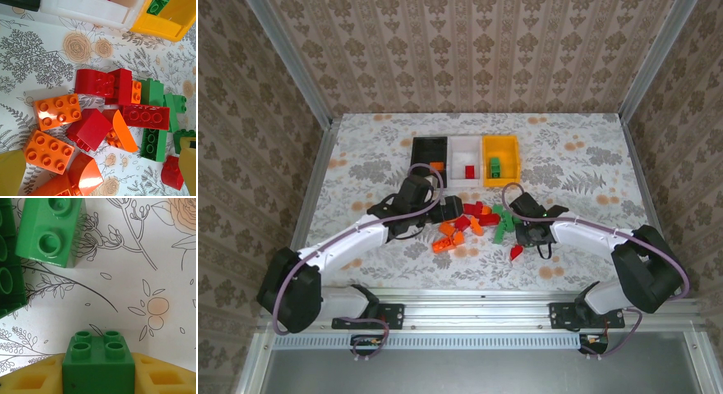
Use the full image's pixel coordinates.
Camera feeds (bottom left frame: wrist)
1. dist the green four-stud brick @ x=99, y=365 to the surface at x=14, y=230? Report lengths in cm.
approx. 8.1 cm
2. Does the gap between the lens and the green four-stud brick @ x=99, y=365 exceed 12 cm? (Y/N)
N
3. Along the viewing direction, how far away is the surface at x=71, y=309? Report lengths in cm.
approx. 10.4 cm
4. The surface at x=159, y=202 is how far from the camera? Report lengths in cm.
approx. 9.6 cm
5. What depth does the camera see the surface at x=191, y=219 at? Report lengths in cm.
approx. 9.8 cm
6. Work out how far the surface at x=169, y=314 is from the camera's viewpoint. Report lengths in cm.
approx. 10.6 cm
